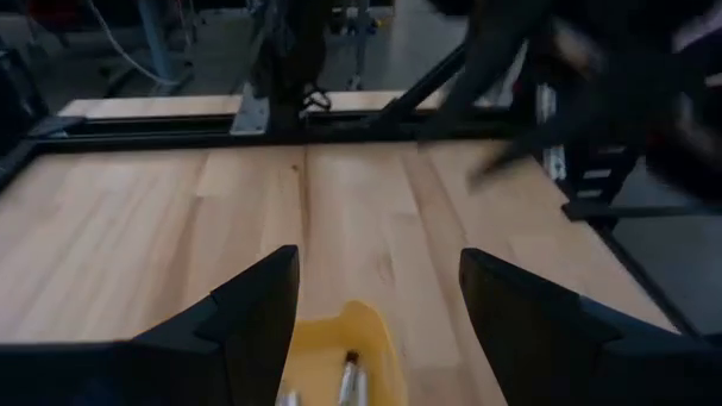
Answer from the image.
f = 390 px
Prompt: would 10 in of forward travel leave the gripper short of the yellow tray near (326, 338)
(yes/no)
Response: No.

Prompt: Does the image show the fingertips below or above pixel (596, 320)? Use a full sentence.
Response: In the image, the fingertips are above pixel (596, 320).

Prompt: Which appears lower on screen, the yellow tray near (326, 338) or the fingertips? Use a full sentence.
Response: In the camera image, the yellow tray near (326, 338) appears lower than the fingertips.

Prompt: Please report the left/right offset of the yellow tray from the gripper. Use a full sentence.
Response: The left/right gap between the gripper fingers and the yellow tray measures 1.0 in left.

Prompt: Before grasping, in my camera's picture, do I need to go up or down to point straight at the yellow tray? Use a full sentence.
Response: The gripper, to aim squarely at the yellow tray, must move in the image down.

